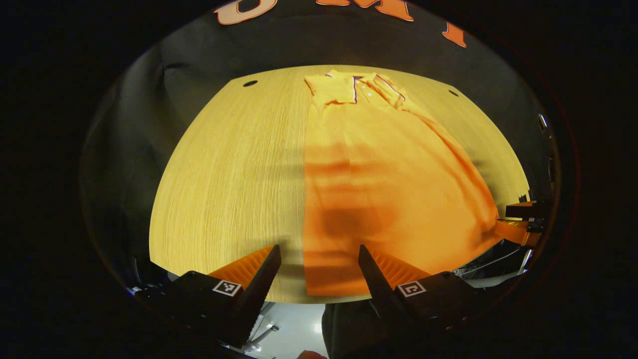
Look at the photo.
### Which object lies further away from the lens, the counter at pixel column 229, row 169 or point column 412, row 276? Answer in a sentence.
In terms of distance to the camera, between the counter at pixel column 229, row 169 and point column 412, row 276 the larger belongs to the counter at pixel column 229, row 169.

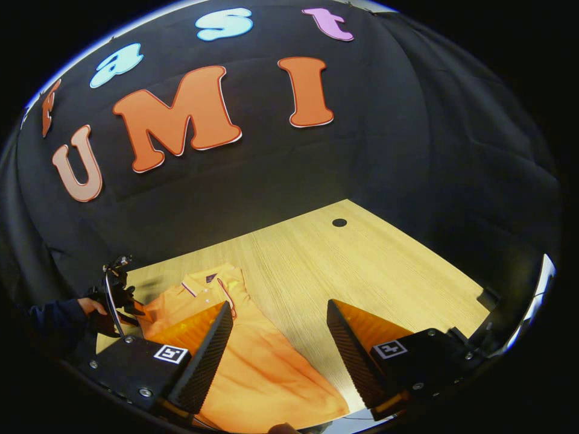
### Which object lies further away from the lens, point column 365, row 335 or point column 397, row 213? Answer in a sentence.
In terms of distance to the camera, between point column 365, row 335 and point column 397, row 213 the larger belongs to point column 397, row 213.

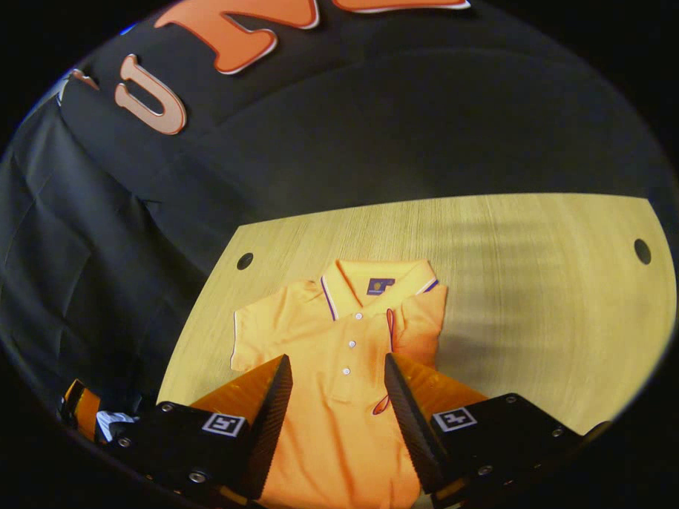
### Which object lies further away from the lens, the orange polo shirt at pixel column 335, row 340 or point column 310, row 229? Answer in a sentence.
In terms of distance to the camera, between the orange polo shirt at pixel column 335, row 340 and point column 310, row 229 the larger belongs to point column 310, row 229.

